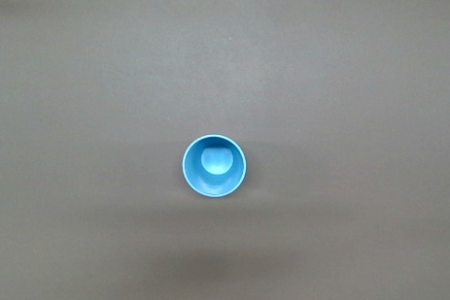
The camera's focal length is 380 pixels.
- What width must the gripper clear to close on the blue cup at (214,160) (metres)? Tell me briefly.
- The breadth of the blue cup at (214,160) is about 0.085 m.
